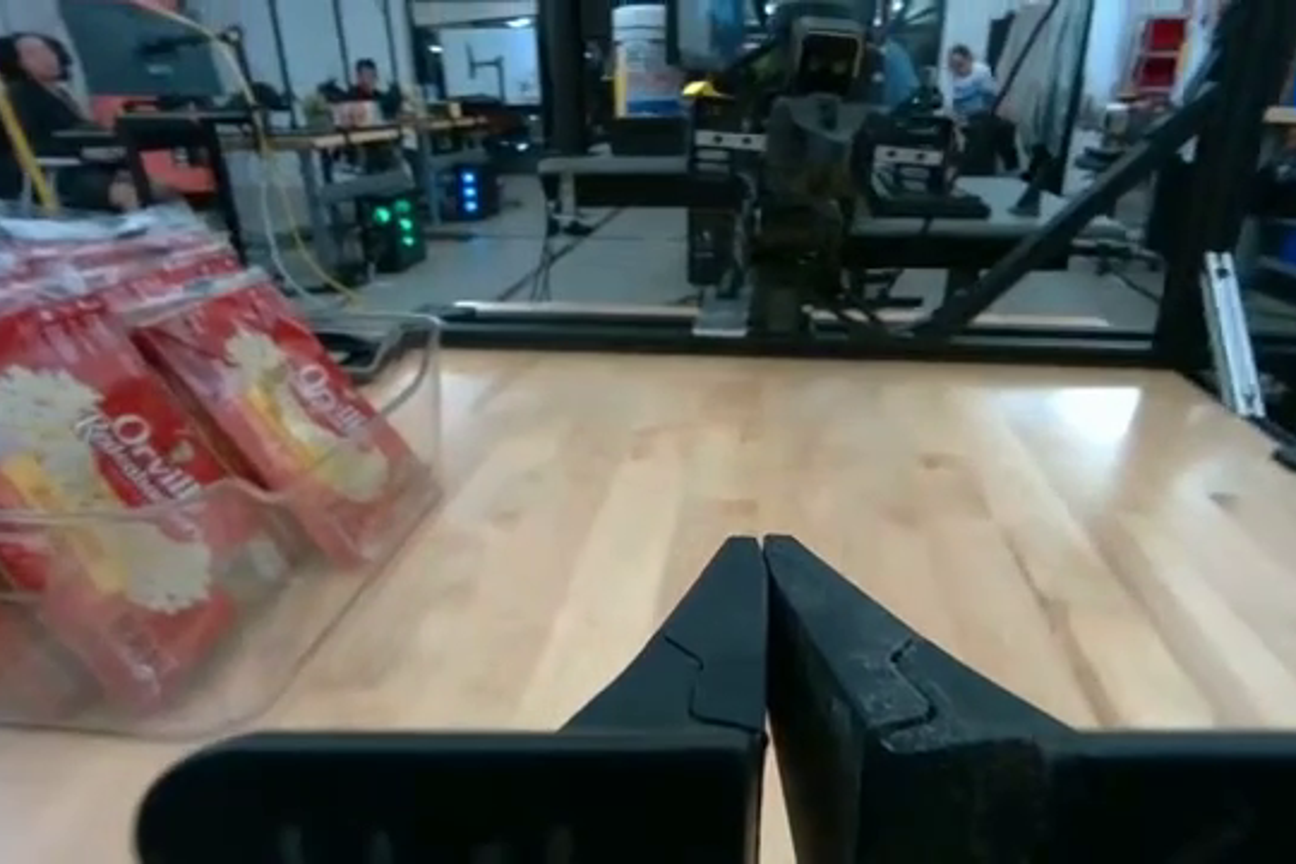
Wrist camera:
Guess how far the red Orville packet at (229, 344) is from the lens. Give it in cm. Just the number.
40.0
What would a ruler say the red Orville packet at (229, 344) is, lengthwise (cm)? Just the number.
15.6
